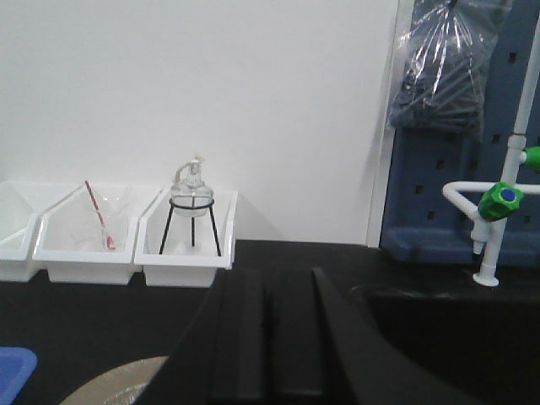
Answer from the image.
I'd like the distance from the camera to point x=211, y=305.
9.5 centimetres

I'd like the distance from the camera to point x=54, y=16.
77.7 centimetres

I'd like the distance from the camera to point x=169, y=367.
7.4 centimetres

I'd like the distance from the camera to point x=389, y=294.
71.7 centimetres

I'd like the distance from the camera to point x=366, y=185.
88.0 centimetres

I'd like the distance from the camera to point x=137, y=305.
65.3 centimetres

